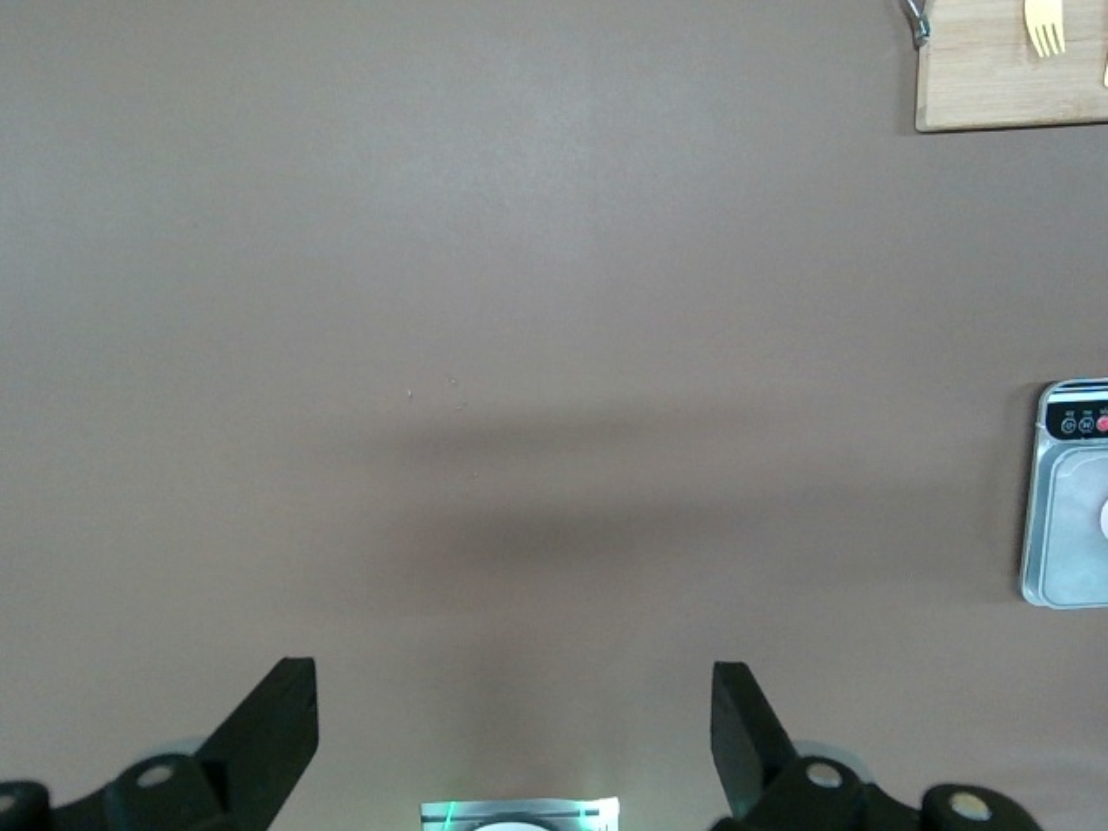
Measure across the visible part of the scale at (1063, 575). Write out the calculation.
True size: about 19.6 cm
Edge pixels: (1064, 381), (1064, 608)
Size in the image = 608 - 381 = 227 px
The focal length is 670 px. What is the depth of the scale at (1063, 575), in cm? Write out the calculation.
Distance = focal length * true size / size in the image = 670 * 19.6 / 227 = 57.9 cm
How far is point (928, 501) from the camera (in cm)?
58.3
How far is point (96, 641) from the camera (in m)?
0.612
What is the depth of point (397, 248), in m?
0.534
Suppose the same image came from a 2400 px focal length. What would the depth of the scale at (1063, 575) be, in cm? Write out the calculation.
Distance = focal length * true size / size in the image = 2400 * 19.6 / 227 = 207.2 cm
